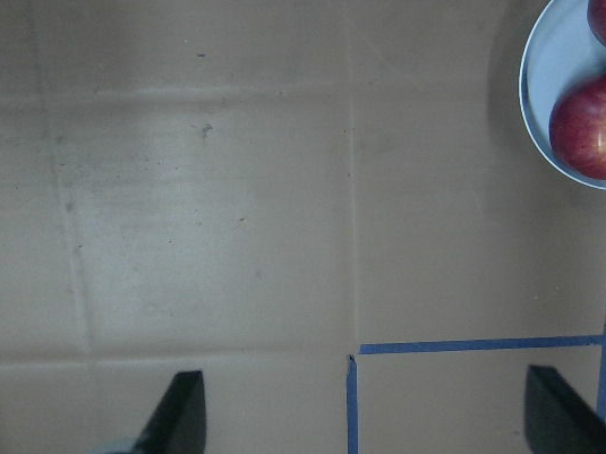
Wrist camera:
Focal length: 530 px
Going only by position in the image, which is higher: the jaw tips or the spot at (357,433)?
the jaw tips

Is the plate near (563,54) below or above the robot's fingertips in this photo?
above

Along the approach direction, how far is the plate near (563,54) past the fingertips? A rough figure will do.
approximately 278 mm

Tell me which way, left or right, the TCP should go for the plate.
right

